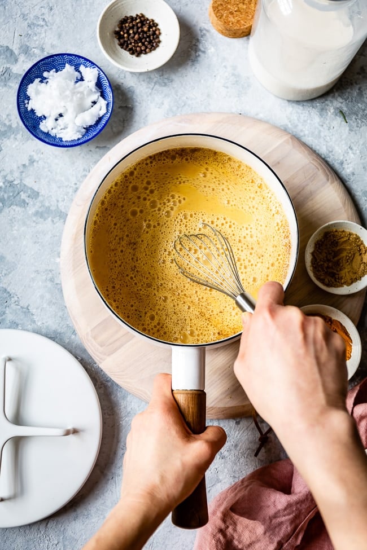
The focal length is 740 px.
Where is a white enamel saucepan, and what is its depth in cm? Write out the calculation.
Position in the image: (191, 353)
Endpoints: (188, 526), (197, 133)
Span in pixels = sqrt((197 - 188)^2 + (526 - 133)^2) = 393 px
Physical span ≈ 32.3 cm
Depth = focal length * physical span / span in pixels = 740 * 32.3 / 393 = 60.8 cm
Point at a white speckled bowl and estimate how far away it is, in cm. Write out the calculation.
Position in the image: (349, 328)
Endpoints: (319, 303), (360, 360)
Span in pixels = sqrt((360 - 319)^2 + (360 - 303)^2) = 70 px
Physical span ≈ 6.5 cm
Depth = focal length * physical span / span in pixels = 740 * 6.5 / 70 = 68.7 cm
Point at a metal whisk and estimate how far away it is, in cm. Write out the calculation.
Position in the image: (212, 265)
Endpoints: (182, 234), (253, 309)
Span in pixels = sqrt((253 - 182)^2 + (309 - 234)^2) = 103 px
Physical span ≈ 9.6 cm
Depth = focal length * physical span / span in pixels = 740 * 9.6 / 103 = 69.0 cm
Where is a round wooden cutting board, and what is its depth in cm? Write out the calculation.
Position in the image: (302, 291)
Endpoints: (99, 363), (309, 149)
Span in pixels = sqrt((309 - 99)^2 + (363 - 149)^2) = 300 px
Physical span ≈ 28.7 cm
Depth = focal length * physical span / span in pixels = 740 * 28.7 / 300 = 70.8 cm
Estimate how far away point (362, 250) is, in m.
0.692
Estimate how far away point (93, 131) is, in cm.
74.6
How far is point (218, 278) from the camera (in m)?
0.687
